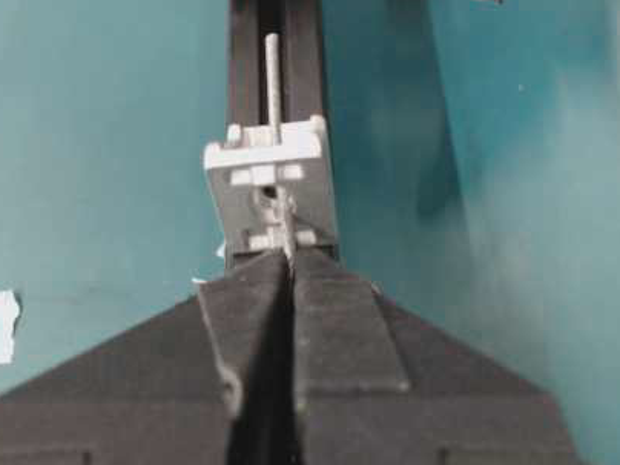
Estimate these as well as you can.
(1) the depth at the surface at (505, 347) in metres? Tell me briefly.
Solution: I'd estimate 0.209 metres.
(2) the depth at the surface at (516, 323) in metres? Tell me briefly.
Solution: I'd estimate 0.211 metres.
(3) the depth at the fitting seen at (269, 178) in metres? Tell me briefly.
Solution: I'd estimate 0.164 metres.
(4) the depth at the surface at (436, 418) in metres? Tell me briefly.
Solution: I'd estimate 0.080 metres.
